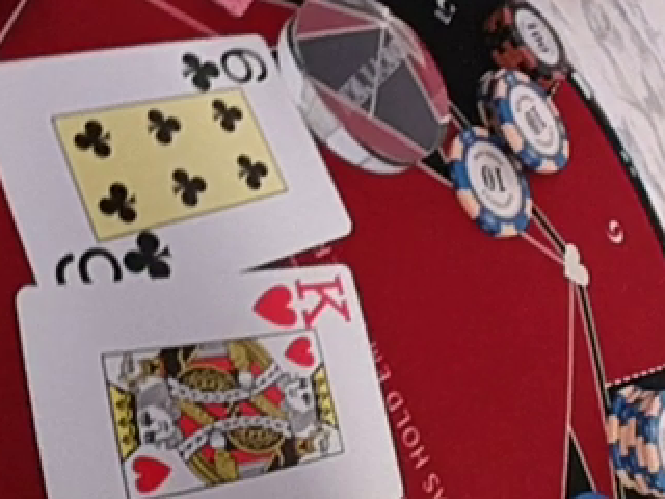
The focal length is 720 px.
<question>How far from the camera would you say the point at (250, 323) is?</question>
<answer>16.6 centimeters</answer>
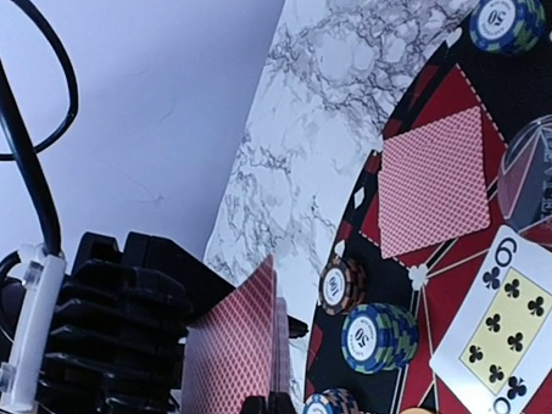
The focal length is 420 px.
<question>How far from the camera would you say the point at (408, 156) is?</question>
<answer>26.7 centimeters</answer>
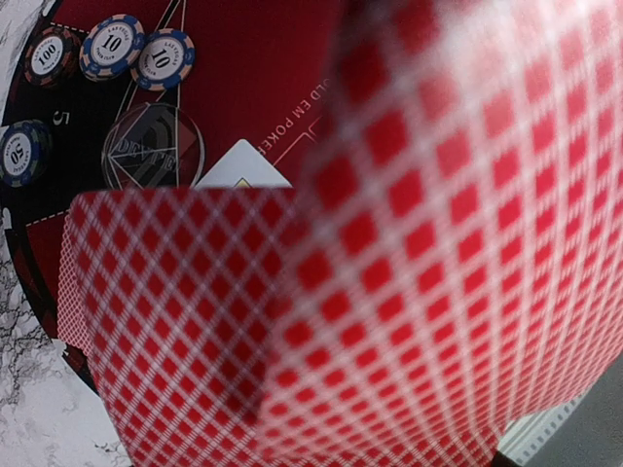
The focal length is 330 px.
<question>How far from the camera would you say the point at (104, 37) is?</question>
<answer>13.7 centimeters</answer>
